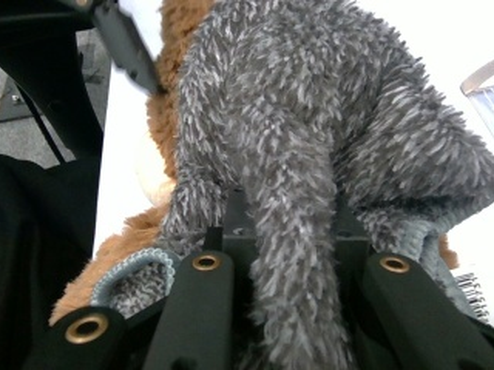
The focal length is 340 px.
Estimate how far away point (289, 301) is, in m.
0.07
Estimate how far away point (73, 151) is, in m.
0.52
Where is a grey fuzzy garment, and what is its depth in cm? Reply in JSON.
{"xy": [315, 119], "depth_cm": 8.5}
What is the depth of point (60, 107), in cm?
44.2
